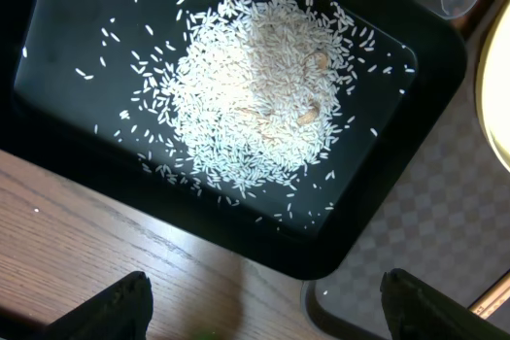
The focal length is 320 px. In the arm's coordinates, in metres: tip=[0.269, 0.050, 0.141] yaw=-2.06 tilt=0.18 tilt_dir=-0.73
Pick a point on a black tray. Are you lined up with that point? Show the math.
Black tray: pixel (418, 107)
Where the gripper would land: (255, 165)
Offset right in the image ≈ 0.112 m
Offset up in the image ≈ 0.045 m
Image right, in the arm's axes = (cos(yaw), sin(yaw)) = (cos(-2.06), sin(-2.06)) = (-0.470, -0.883)
Image up, in the arm's axes = (-sin(yaw), cos(yaw)) = (0.883, -0.470)
Move = offset right * image right + offset up * image up = 0.112 * (-0.470, -0.883) + 0.045 * (0.883, -0.470) = (-0.013, -0.120) m
Target = tip + move = (0.269, 0.050) + (-0.013, -0.120) = (0.256, -0.070) m
Distance to move = sqrt((-0.013)^2 + (-0.120)^2) = 0.121 m
Lined up (within 0.02 m)? 0.121 >= 0.02, so no
